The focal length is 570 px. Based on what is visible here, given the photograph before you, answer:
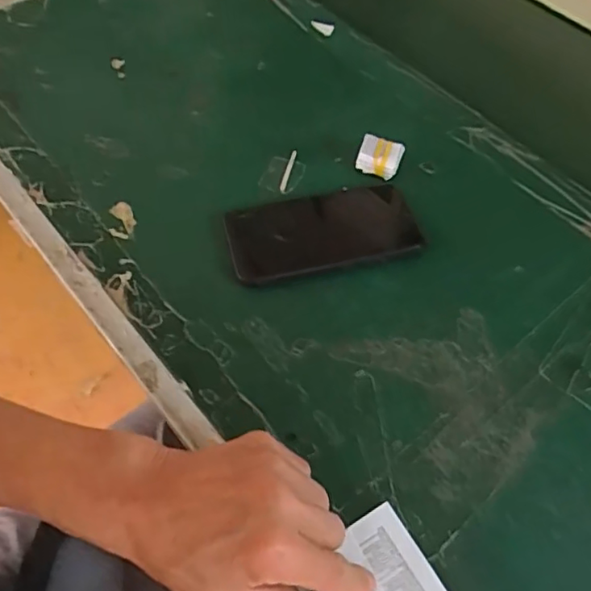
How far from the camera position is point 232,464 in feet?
1.047

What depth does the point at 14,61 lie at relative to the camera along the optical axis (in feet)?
1.931

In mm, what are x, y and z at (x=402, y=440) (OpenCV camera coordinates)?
(74, 100, 392)

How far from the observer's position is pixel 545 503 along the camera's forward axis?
0.373 meters

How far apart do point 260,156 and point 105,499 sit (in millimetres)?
332

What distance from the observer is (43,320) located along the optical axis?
124.0cm

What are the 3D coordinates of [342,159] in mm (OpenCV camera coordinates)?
(45, -130, 537)

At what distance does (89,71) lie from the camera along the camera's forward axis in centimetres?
59.0

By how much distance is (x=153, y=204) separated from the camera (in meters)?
0.499

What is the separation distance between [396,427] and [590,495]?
13.6cm

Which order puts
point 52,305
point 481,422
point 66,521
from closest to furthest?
point 66,521
point 481,422
point 52,305

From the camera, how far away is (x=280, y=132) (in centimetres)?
54.6

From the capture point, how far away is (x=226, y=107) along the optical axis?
0.567 m

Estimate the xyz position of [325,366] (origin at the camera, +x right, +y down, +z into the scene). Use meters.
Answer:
(0.022, 0.052, 0.417)

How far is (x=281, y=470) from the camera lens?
312 mm

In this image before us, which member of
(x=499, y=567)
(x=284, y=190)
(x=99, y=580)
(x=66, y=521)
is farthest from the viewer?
(x=284, y=190)

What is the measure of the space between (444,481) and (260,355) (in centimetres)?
15.6

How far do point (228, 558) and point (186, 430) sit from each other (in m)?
0.122

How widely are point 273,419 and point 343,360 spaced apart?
6.7cm

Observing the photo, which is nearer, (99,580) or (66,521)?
(66,521)

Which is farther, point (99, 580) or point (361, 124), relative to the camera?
point (361, 124)

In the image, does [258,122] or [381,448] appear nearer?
[381,448]
